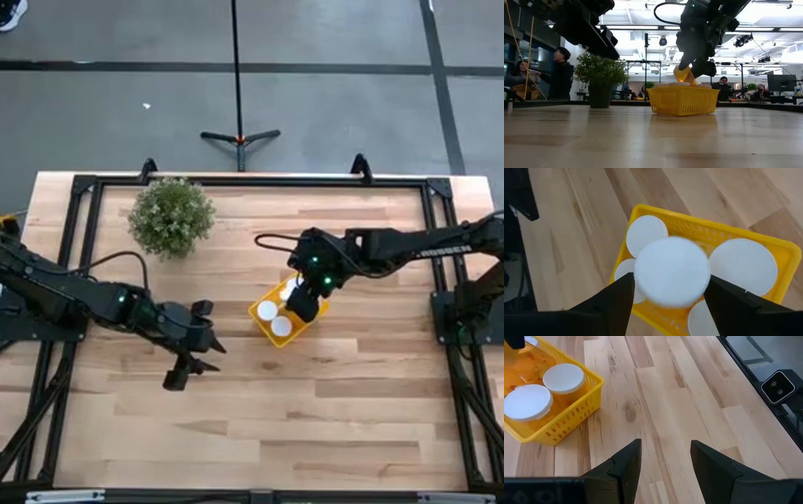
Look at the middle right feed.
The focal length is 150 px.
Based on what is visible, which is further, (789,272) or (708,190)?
(708,190)

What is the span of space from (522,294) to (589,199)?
29.7 cm

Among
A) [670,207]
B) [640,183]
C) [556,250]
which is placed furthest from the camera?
[556,250]

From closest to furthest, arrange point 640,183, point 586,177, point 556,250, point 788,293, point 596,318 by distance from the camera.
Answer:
point 596,318, point 788,293, point 640,183, point 586,177, point 556,250

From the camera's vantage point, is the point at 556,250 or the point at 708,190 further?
the point at 556,250

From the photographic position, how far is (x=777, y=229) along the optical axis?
157mm

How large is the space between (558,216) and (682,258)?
359 millimetres

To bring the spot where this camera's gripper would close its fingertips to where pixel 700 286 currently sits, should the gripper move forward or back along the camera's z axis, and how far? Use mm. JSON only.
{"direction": "back", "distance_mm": 25}

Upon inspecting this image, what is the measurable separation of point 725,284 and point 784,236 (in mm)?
122

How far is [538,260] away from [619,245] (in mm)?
255

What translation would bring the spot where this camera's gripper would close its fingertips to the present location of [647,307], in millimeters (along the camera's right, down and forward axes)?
(-19, 38, 45)

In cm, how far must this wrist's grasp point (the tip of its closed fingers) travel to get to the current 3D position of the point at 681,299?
2.7

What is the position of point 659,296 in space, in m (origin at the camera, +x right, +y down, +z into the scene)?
(0.002, 0.025, 0.085)

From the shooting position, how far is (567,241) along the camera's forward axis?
0.32 m

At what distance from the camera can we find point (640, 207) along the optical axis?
168mm

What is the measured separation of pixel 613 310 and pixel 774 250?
4.73 inches

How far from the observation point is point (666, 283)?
8.7cm

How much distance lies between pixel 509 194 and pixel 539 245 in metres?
0.26

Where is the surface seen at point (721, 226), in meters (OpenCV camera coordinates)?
(0.055, -0.022, 0.127)

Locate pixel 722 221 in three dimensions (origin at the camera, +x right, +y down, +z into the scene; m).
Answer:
(0.080, -0.037, 0.183)

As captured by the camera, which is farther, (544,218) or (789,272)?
(544,218)

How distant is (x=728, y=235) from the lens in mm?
132

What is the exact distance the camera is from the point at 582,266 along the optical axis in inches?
11.51

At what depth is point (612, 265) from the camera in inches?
10.14

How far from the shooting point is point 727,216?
18.1 centimetres

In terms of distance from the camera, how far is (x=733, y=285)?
83 mm

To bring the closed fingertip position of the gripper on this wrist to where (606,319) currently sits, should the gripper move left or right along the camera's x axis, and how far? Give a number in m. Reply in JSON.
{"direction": "left", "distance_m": 0.030}
